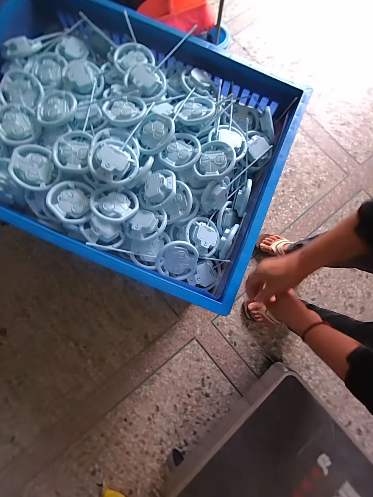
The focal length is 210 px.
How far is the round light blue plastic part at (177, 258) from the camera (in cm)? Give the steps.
Opposite edges: (155, 260), (197, 260)
Real size ≈ 10.6 cm
Apparent size = 197 - 155 = 42 px
Distance = focal length * real size / apparent size = 210 * 10.6 / 42 = 53.0 cm
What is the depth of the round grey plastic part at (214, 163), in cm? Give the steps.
Opposite edges: (194, 164), (235, 164)
Real size ≈ 10.5 cm
Apparent size = 235 - 194 = 41 px
Distance = focal length * real size / apparent size = 210 * 10.5 / 41 = 53.8 cm
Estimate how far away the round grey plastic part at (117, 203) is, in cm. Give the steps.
Opposite edges: (89, 205), (139, 205)
Real size ≈ 12.0 cm
Apparent size = 139 - 89 = 50 px
Distance = focal length * real size / apparent size = 210 * 12.0 / 50 = 50.4 cm
